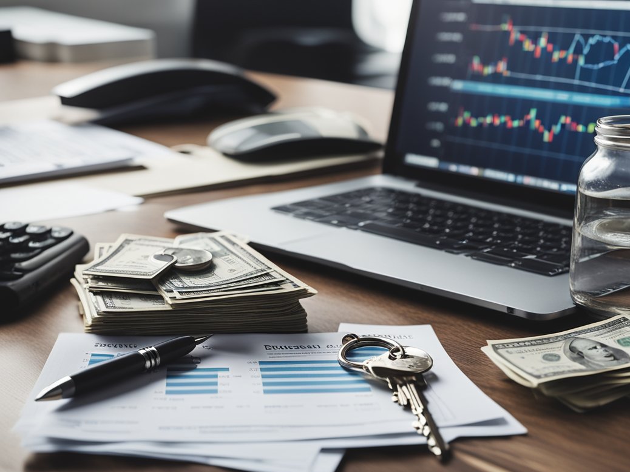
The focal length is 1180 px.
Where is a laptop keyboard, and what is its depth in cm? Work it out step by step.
Position in the image: (444, 227)
Edge pixels: (274, 207), (568, 249)
Size in the image = √((568 − 274)² + (249 − 207)²) = 297 px
Physical size ≈ 22.3 cm
Depth = focal length × physical size / size in the image = 1180 × 22.3 / 297 = 88.6 cm
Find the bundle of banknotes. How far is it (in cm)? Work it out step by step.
Position in the image: (187, 287)
Edge pixels: (71, 283), (313, 293)
Size in the image = √((313 − 71)² + (293 − 283)²) = 242 px
Physical size ≈ 14.8 cm
Depth = focal length × physical size / size in the image = 1180 × 14.8 / 242 = 72.2 cm
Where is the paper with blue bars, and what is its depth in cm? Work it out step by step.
Position in the image: (252, 402)
Edge pixels: (27, 406), (499, 406)
Size in the image = 499 − 27 = 472 px
Physical size ≈ 25.3 cm
Depth = focal length × physical size / size in the image = 1180 × 25.3 / 472 = 63.2 cm
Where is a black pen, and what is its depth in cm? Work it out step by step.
Position in the image: (120, 368)
Edge pixels: (36, 398), (210, 336)
Size in the image = √((210 − 36)² + (398 − 336)²) = 185 px
Physical size ≈ 10.2 cm
Depth = focal length × physical size / size in the image = 1180 × 10.2 / 185 = 65.1 cm
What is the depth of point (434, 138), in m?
1.025
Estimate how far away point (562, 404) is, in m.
0.644
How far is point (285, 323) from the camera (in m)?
0.721
